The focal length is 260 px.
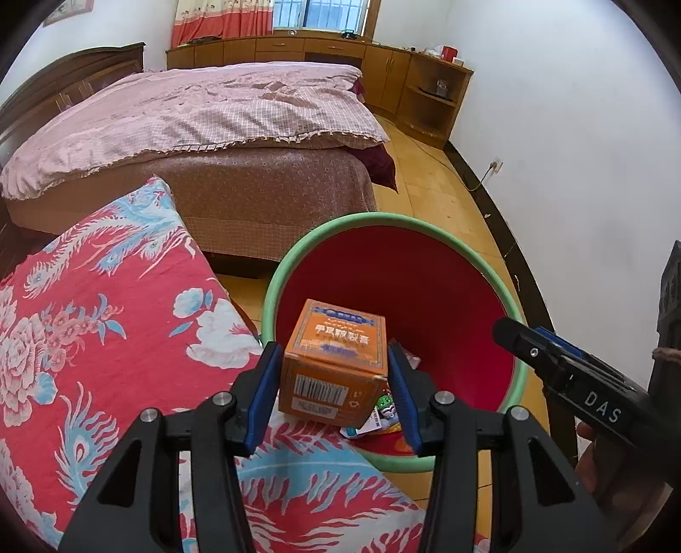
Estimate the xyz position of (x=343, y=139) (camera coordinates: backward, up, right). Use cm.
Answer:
(-51.1, 31.1, 1.2)

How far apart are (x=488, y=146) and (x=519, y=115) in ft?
1.13

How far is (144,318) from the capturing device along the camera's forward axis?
0.15 m

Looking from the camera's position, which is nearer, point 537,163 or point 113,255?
point 113,255

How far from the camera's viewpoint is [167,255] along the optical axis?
183 millimetres

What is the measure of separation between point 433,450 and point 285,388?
0.07m

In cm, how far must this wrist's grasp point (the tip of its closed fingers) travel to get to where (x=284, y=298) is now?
11.3

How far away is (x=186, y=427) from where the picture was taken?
0.06 metres

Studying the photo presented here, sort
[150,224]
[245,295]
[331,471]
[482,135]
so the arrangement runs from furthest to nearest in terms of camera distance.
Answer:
1. [482,135]
2. [245,295]
3. [150,224]
4. [331,471]

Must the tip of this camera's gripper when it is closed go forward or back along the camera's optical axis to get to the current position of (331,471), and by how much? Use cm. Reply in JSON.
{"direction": "back", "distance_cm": 2.0}

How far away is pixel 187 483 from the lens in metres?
0.09

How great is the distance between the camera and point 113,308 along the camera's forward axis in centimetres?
14.5

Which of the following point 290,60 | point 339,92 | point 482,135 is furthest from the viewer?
point 290,60

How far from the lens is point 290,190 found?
0.56m

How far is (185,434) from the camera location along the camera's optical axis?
0.202ft

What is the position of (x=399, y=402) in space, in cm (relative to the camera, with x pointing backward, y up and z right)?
(-8.9, -4.5, 2.3)

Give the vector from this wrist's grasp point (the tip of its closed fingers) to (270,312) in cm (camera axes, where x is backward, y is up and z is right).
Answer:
(-7.6, 1.0, -5.4)

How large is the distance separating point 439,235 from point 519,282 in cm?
104.8

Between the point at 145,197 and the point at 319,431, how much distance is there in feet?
0.96

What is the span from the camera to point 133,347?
132 mm

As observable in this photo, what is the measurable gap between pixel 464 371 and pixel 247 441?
0.29m

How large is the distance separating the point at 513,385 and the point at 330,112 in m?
0.61

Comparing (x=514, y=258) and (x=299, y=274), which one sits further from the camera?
(x=514, y=258)

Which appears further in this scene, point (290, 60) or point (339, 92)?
point (290, 60)

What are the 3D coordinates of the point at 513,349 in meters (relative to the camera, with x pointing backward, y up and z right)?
(-0.126, -0.040, 0.104)

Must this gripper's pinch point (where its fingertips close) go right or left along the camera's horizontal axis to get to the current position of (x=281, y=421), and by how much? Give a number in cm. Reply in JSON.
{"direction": "left", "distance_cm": 3.0}

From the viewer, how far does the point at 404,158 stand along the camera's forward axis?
166.1 centimetres
